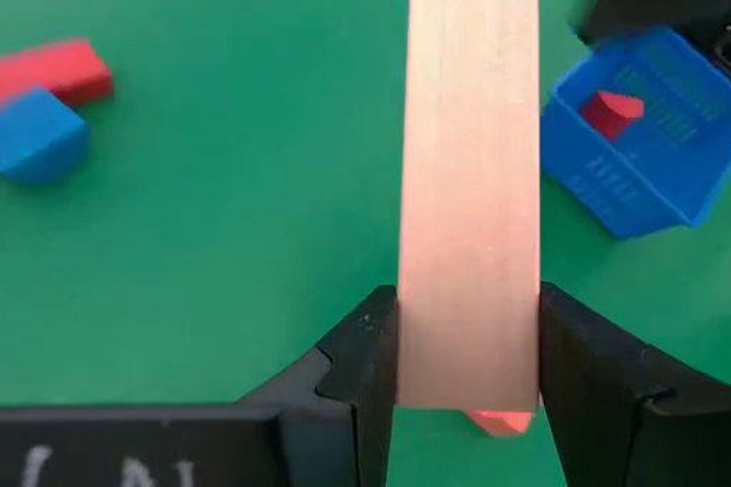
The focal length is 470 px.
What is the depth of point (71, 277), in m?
0.196
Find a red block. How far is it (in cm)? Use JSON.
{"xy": [609, 110], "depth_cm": 31.3}
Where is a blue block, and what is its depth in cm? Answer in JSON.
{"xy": [29, 136], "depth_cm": 19.4}
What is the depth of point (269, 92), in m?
0.269
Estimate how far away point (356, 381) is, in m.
0.064
